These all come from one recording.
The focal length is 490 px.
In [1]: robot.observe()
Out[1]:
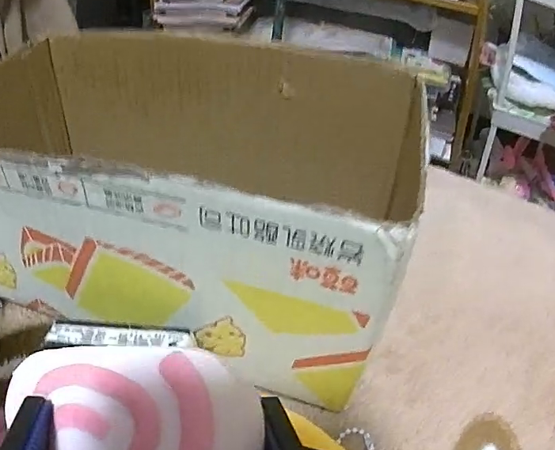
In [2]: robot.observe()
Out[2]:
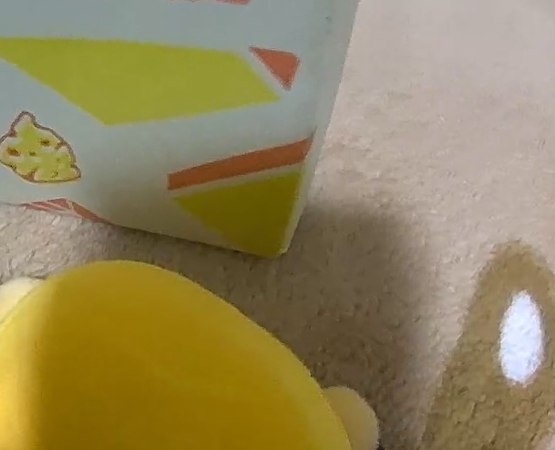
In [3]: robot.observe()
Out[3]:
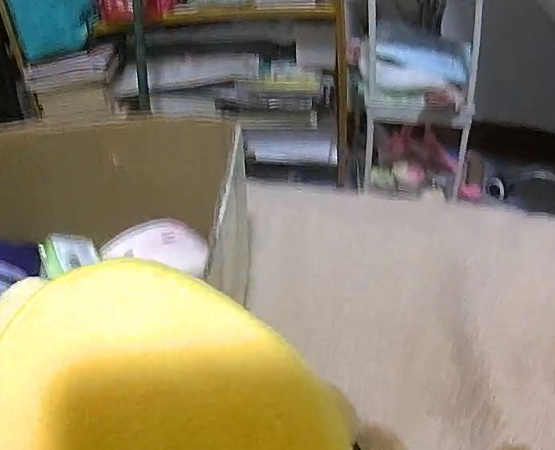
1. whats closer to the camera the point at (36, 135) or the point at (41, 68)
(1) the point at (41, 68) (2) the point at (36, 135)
(2)
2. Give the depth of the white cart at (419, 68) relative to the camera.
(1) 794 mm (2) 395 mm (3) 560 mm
(1)
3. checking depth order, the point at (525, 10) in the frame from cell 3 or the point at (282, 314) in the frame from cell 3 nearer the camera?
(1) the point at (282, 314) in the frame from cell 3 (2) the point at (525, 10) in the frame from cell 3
(1)
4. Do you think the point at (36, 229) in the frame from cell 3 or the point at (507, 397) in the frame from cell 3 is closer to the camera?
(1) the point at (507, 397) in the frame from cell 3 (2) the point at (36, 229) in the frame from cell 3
(1)
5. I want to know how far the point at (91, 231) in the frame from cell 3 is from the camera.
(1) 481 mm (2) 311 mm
(2)
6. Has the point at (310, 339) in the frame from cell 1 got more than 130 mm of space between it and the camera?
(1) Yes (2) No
(1)
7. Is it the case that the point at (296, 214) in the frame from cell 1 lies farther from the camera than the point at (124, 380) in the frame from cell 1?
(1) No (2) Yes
(2)
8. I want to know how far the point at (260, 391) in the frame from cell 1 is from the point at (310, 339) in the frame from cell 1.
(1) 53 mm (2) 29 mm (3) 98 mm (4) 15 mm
(1)
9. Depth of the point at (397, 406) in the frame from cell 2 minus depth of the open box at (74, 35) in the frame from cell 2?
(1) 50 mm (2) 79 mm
(1)
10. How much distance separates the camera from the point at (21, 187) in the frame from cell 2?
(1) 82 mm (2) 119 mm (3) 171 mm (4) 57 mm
(2)
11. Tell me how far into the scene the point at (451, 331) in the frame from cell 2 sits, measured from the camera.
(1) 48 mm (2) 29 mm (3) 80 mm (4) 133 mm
(4)
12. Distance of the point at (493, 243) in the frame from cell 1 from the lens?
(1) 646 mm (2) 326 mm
(2)
